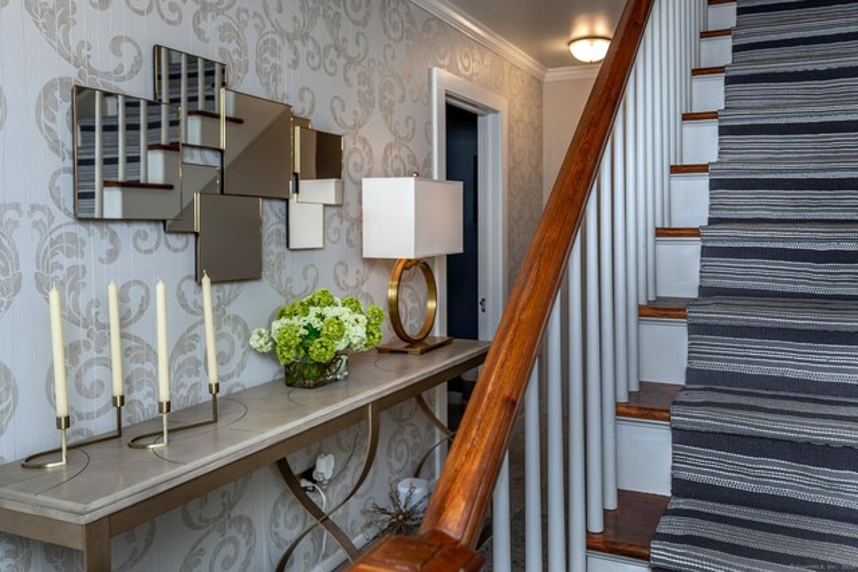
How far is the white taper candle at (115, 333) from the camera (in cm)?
169.9
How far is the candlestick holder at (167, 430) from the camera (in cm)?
182.0
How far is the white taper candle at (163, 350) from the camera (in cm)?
173.2
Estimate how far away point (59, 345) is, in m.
1.565
